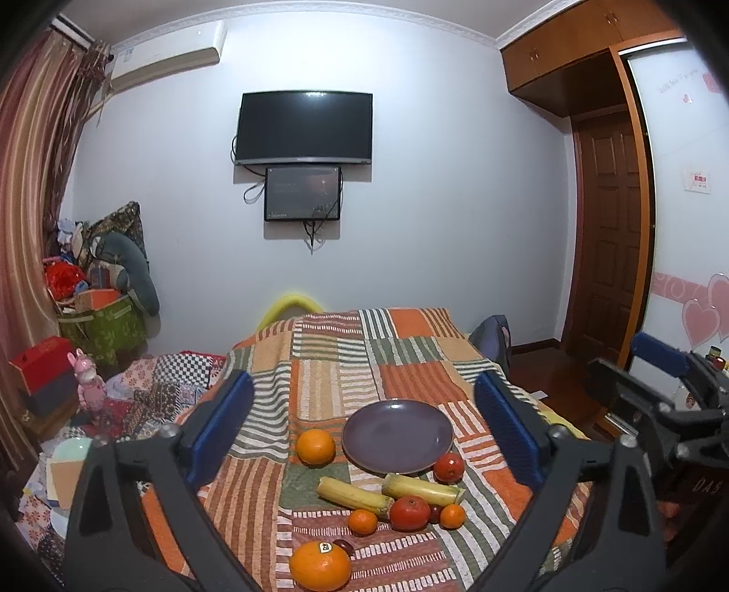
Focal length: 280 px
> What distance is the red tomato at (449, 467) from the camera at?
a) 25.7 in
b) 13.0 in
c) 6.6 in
b
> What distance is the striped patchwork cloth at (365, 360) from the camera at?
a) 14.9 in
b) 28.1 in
b
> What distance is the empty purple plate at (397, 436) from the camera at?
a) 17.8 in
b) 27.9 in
a
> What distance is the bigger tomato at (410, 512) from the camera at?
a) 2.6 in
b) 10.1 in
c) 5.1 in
b
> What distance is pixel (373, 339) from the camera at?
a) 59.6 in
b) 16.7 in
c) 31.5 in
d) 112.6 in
c
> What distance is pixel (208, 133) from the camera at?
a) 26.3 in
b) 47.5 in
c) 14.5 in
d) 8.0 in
b
